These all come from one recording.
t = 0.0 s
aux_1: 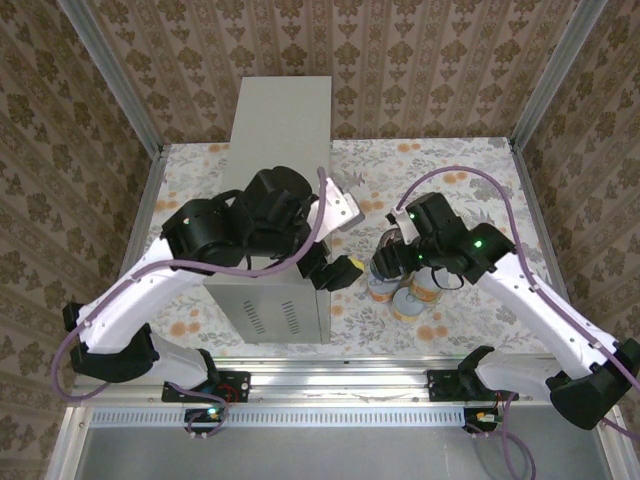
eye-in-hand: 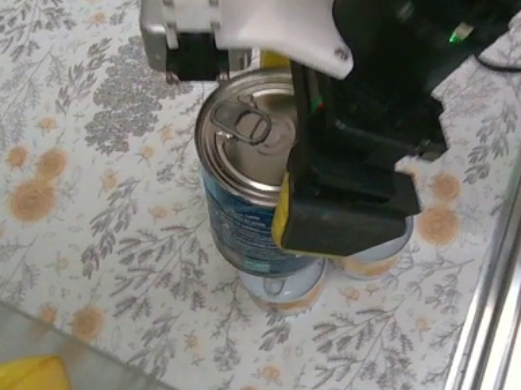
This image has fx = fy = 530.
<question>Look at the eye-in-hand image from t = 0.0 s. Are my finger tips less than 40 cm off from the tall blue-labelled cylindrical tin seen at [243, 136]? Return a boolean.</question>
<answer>True</answer>
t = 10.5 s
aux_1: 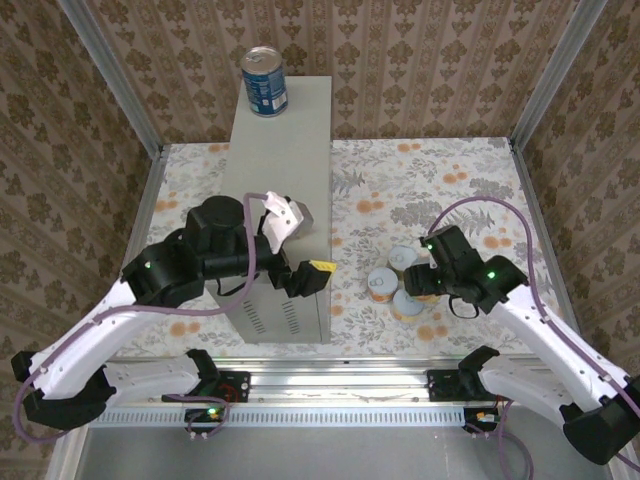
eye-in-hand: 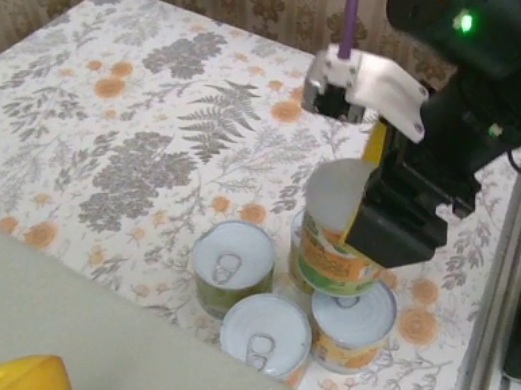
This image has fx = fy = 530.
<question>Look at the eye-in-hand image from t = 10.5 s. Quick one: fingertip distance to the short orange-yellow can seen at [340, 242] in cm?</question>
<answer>24.9 cm</answer>
